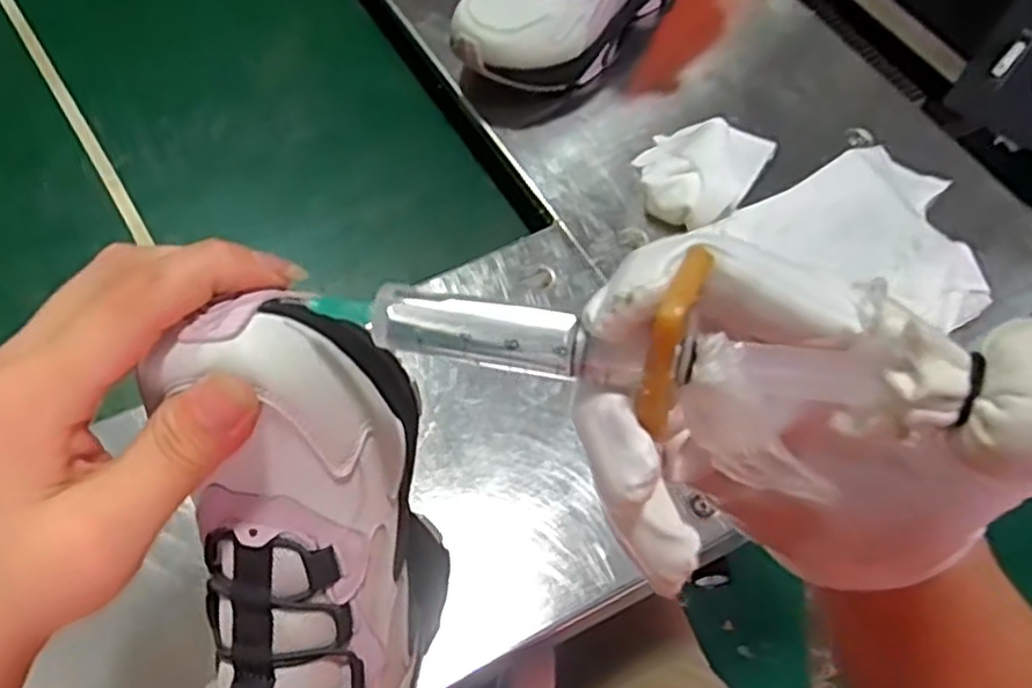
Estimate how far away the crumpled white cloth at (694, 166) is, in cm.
52.8
